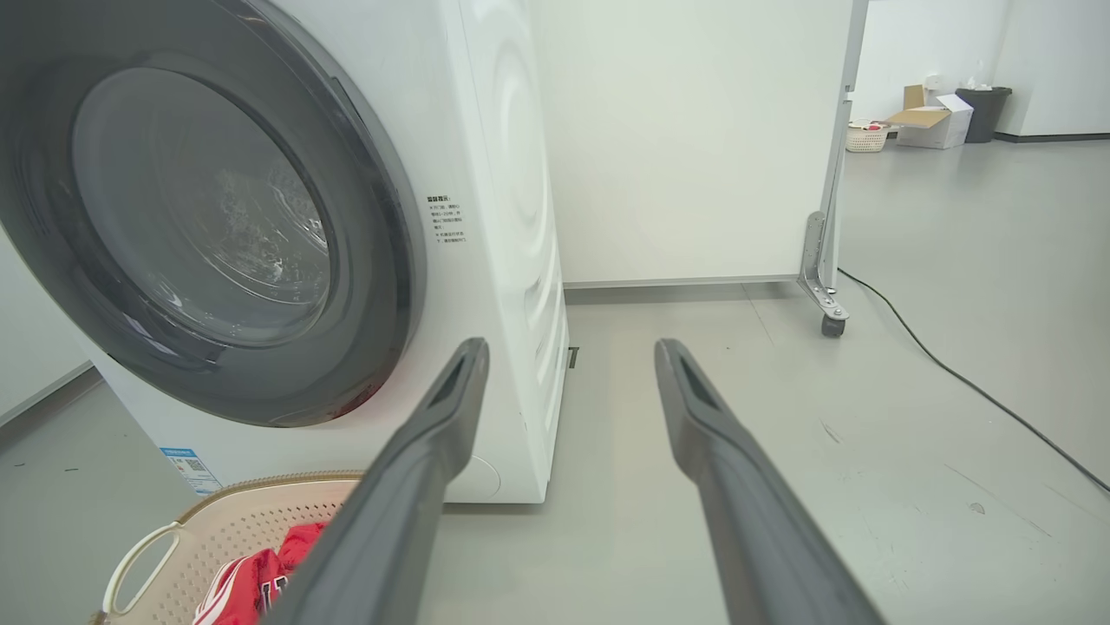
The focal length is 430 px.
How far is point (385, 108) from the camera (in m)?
0.367
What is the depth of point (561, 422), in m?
0.841
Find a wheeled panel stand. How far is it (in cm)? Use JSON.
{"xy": [819, 292], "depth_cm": 101.4}
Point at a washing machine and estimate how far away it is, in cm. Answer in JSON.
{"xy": [275, 189], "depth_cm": 41.9}
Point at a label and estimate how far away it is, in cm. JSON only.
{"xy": [445, 211], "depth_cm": 41.0}
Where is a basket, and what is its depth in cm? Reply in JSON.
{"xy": [240, 519], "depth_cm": 57.8}
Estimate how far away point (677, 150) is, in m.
0.947
